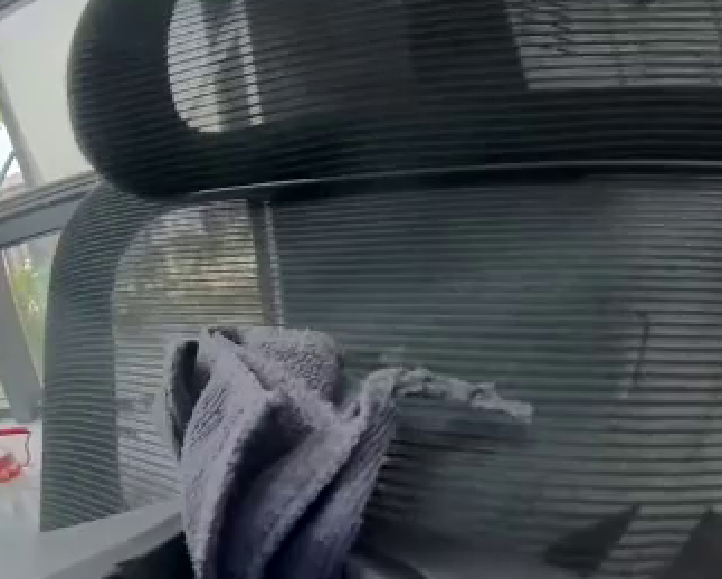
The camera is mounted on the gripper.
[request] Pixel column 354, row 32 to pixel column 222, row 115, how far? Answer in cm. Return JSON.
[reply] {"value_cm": 6.5}
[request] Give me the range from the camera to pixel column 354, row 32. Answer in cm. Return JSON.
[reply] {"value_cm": 12.7}
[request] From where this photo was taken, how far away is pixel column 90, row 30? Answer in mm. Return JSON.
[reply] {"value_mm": 107}
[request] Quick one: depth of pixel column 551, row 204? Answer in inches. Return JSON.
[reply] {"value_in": 5.6}
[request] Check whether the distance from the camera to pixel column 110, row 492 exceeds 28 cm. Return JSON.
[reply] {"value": false}
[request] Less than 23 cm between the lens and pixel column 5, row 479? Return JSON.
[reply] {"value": false}
